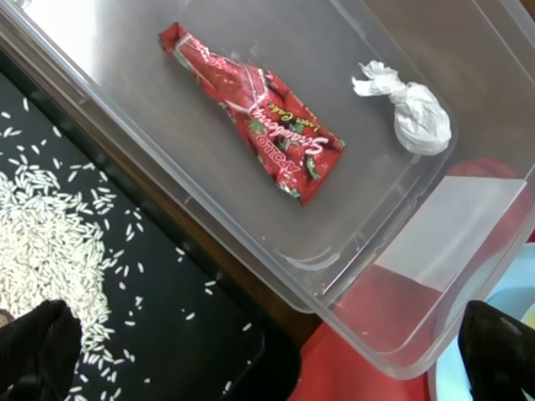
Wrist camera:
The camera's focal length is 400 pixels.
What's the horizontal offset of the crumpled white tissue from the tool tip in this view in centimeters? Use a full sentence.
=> In the left-right direction, the crumpled white tissue is displaced from the claw by 9.5 centimeters to the right.
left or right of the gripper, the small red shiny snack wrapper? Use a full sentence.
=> In the photo, the small red shiny snack wrapper is found to the left of the gripper.
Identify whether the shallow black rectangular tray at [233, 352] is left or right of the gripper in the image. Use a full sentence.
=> To bring the tool in line with the shallow black rectangular tray, nudge it left.
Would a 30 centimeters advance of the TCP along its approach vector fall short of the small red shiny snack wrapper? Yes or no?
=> no
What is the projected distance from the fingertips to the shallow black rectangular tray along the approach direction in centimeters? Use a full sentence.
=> The approach-axis offset between the TCP and the shallow black rectangular tray is 10.9 centimeters.
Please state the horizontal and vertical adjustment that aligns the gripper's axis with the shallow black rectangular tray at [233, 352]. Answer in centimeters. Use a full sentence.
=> The alignment correction needed for the shallow black rectangular tray at [233, 352] in the gripper frame is 2.3 centimeters to the left and 13.8 centimeters down.
